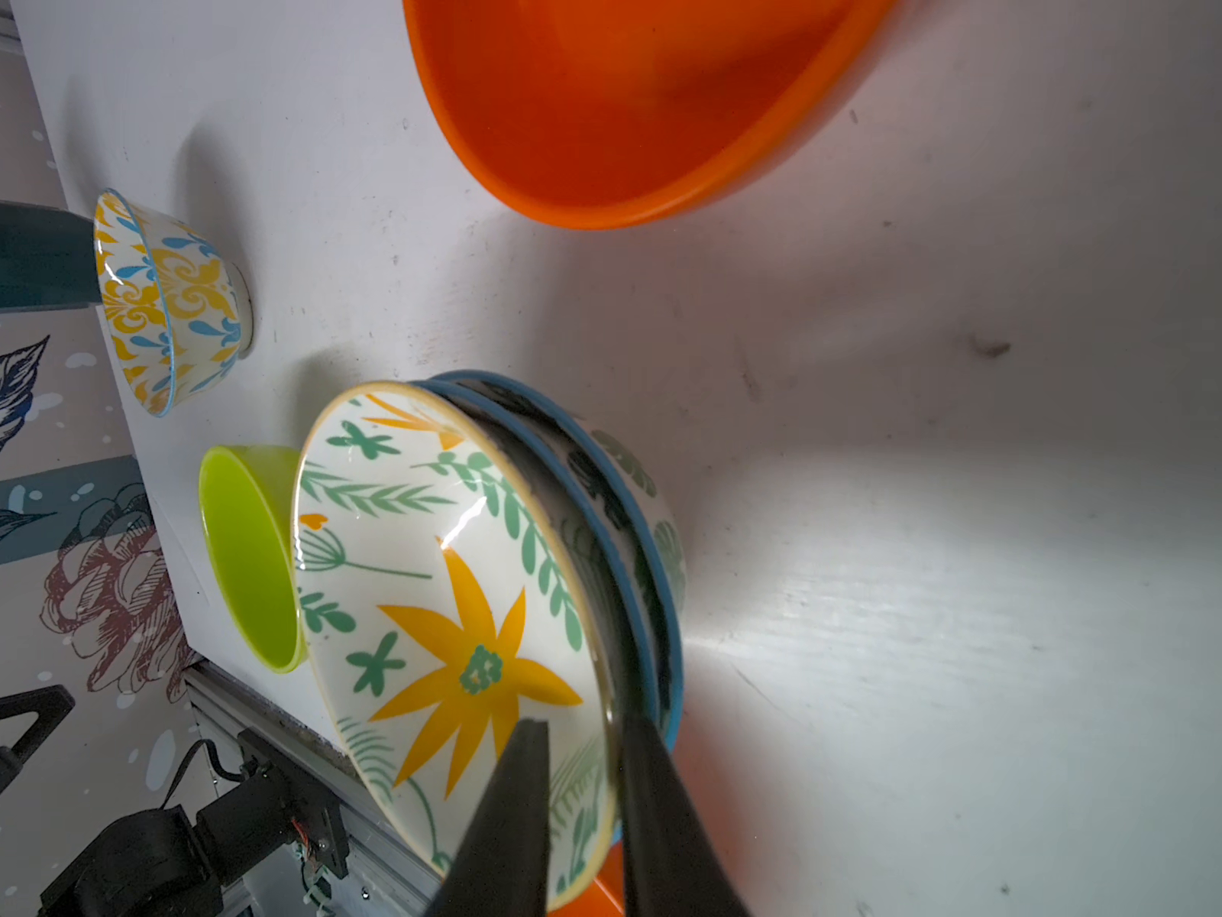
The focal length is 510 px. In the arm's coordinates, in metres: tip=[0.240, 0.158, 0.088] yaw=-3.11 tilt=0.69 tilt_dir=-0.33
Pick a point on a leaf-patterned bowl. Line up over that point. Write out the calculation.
Leaf-patterned bowl: pixel (428, 529)
Going straight down, the gripper lands at: (745, 578)
Error right in the image ≈ -0.090 m
Error up in the image ≈ 0.008 m
Image right, in the arm's axes = (cos(yaw), sin(yaw)) = (cos(-3.11), sin(-3.11)) = (-1.000, -0.032)
Image up, in the arm's axes = (-sin(yaw), cos(yaw)) = (0.032, -1.000)
Move = error right · image right + error up · image up = -0.090 · (-1.000, -0.032) + 0.008 · (0.032, -1.000) = (0.090, -0.005) m
New position = tip + move = (0.240, 0.158) + (0.090, -0.005) = (0.330, 0.153) m
Distance to move = √(0.090² + (-0.005)²) = 0.090 m
Lined up to begin with (within 0.02 m)? 0.090 ≥ 0.02, so no
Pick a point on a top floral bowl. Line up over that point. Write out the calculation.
Top floral bowl: pixel (174, 291)
Going straight down, the gripper lands at: (745, 578)
Error right in the image ≈ -0.295 m
Error up in the image ≈ 0.085 m
Image right, in the arm's axes = (cos(yaw), sin(yaw)) = (cos(-3.11), sin(-3.11)) = (-1.000, -0.032)
Image up, in the arm's axes = (-sin(yaw), cos(yaw)) = (0.032, -1.000)
Move = error right · image right + error up · image up = -0.295 · (-1.000, -0.032) + 0.085 · (0.032, -1.000) = (0.298, -0.076) m
New position = tip + move = (0.240, 0.158) + (0.298, -0.076) = (0.538, 0.082) m
Distance to move = √(0.298² + (-0.076)²) = 0.308 m
Lined up to begin with (within 0.02 m)? 0.308 ≥ 0.02, so no
